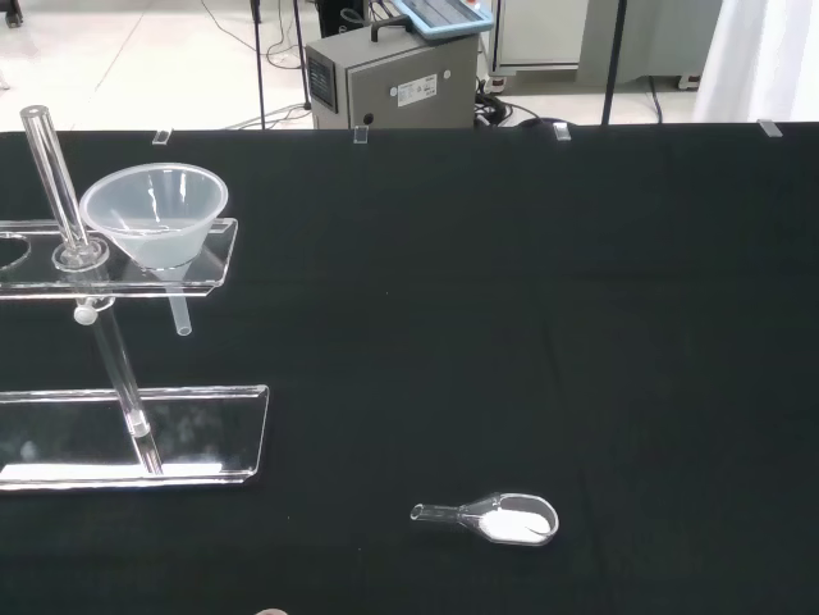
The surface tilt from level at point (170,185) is 58°.
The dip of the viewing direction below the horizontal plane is 40°.
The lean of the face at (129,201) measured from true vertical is 35°.
